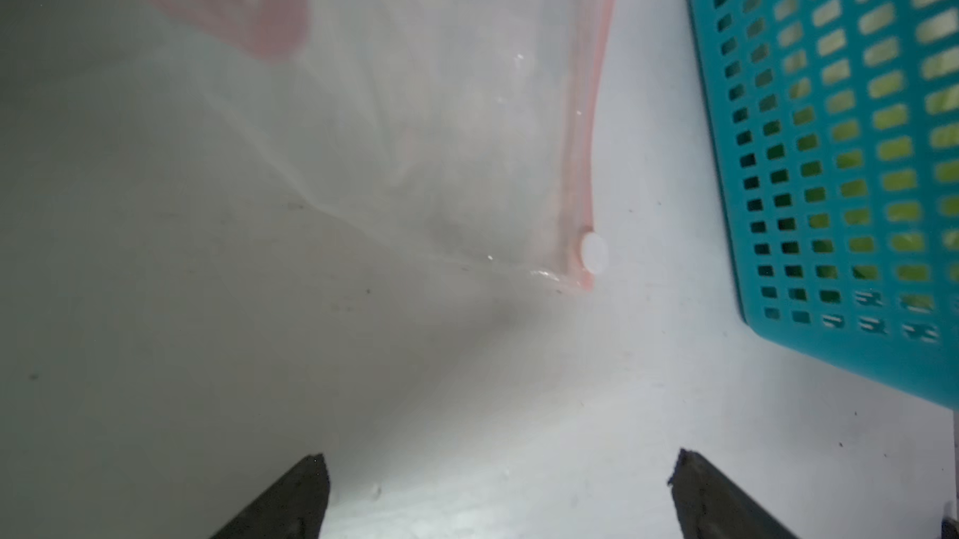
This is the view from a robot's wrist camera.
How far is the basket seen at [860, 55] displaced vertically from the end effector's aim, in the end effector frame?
up 95 millimetres
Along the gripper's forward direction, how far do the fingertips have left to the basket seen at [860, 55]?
86 millimetres
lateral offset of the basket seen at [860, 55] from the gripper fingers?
right 130 millimetres
